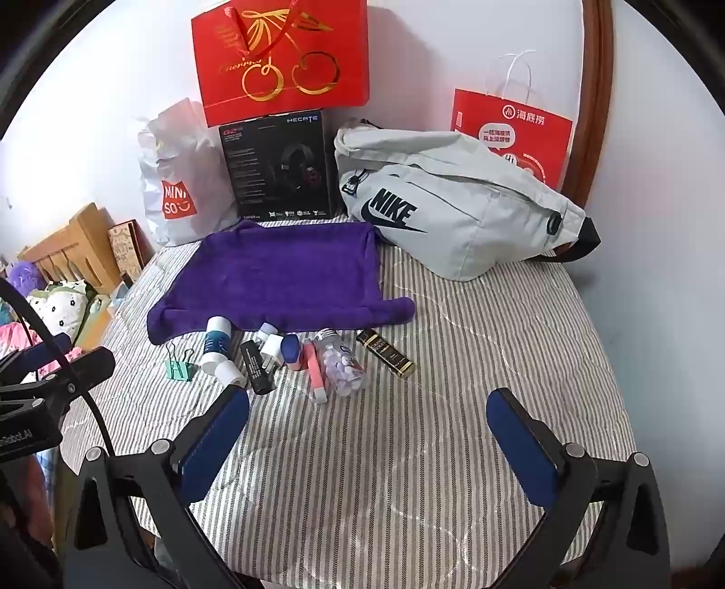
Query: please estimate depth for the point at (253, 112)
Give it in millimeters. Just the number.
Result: 380
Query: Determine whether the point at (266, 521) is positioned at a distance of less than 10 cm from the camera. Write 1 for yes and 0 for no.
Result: 0
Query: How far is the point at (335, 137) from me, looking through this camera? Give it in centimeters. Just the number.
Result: 42.8
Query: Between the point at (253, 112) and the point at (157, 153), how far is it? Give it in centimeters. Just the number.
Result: 18.9
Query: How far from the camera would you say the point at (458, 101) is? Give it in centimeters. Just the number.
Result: 39.7
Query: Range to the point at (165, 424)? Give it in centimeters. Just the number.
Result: 26.0
